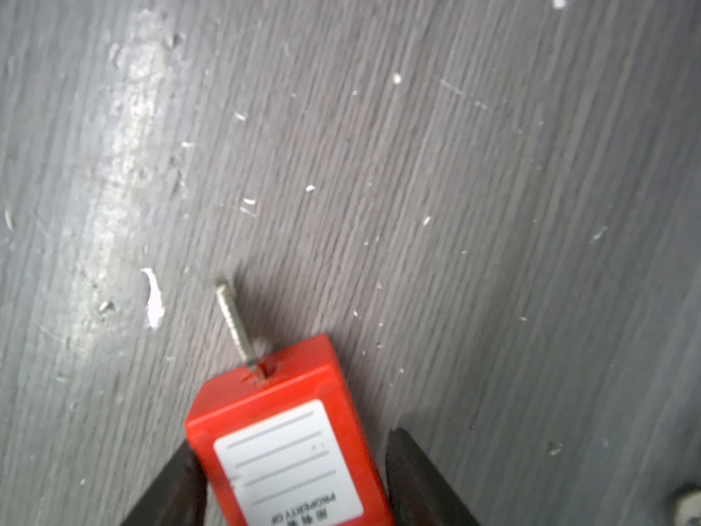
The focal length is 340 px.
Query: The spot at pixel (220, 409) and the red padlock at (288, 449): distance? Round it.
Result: Straight line: 0.02 m.
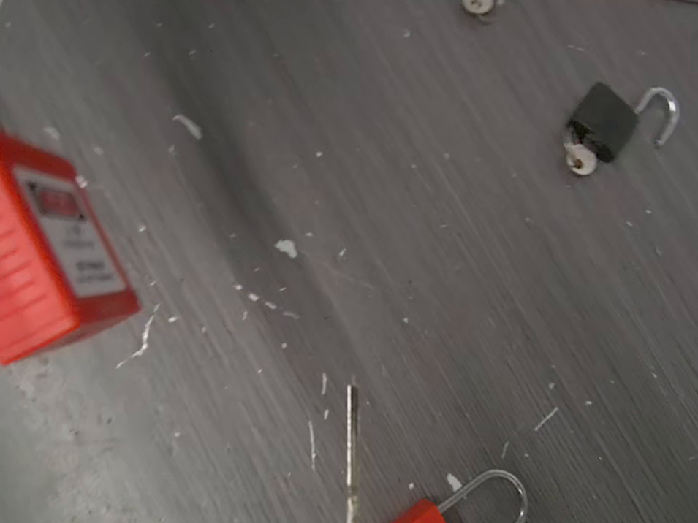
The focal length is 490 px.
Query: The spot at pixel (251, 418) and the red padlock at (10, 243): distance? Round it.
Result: Straight line: 0.15 m.
